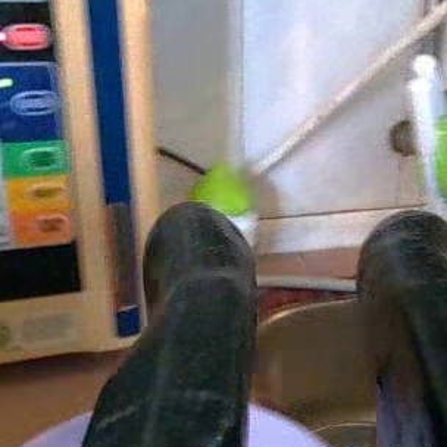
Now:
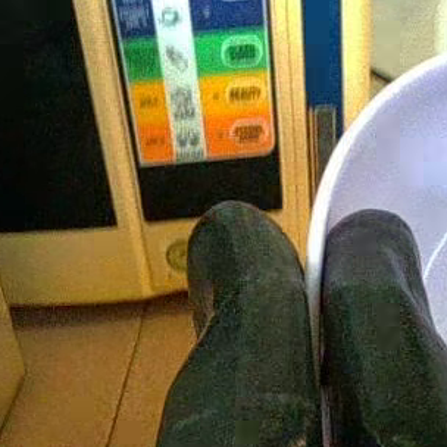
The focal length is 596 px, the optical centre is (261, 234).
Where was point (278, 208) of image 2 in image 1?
[80, 289]
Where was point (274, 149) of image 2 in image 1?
[75, 238]
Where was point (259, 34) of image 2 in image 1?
[59, 144]
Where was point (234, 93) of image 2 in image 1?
[37, 191]
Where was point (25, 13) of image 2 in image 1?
out of view
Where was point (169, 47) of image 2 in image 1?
out of view
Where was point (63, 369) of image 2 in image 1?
out of view
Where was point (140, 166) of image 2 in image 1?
out of view
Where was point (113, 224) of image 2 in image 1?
out of view
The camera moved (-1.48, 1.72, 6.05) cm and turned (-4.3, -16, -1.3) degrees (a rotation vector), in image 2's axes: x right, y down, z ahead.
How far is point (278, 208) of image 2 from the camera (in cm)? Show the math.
Same point in image 1: (80, 289)
Lens distortion: small
With the camera's turn undone = (80, 289) rotated by (4.3, 16, 1.3) degrees = (251, 240)
Parallax in y = 240 - 208 = 32 px
Pixels from centre = 240 - 234 = 6 px
Depth = (focal length * move down - pixels from centre * move ahead) / parallax = (596 * 1.72 - 6 * 6.05) / 32 = (1025.12 - 36.3) / 32 = 988.82 / 32 = 30.9 cm
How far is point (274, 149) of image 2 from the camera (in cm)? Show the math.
Same point in image 1: (75, 238)
Lens distortion: small
With the camera's turn undone = (75, 238) rotated by (4.3, 16, 1.3) degrees = (247, 192)
Parallax in y = 192 - 149 = 43 px
Pixels from centre = 192 - 234 = -42 px
Depth = (focal length * move down - pixels from centre * move ahead) / parallax = (596 * 1.72 - (-42) * 6.05) / 43 = (1025.12 - (-254.1)) / 43 = 1279.22 / 43 = 29.7 cm
